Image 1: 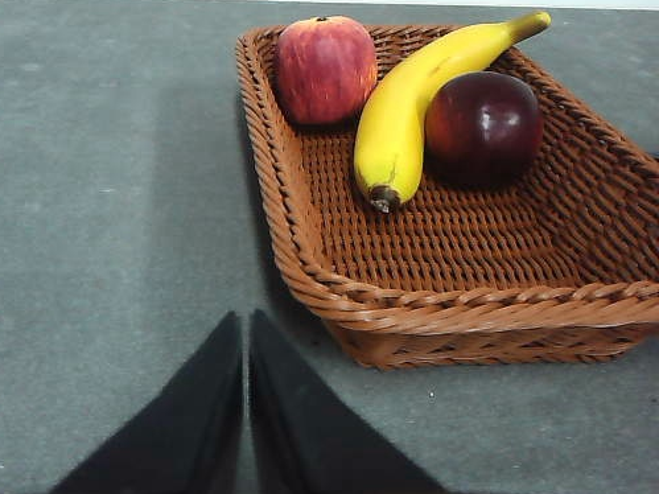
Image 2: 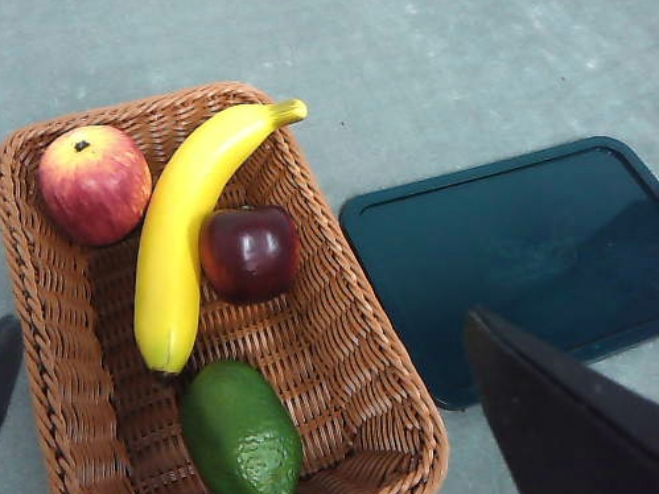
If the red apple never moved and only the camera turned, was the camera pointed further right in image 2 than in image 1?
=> yes
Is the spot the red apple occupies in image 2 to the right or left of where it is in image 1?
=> left
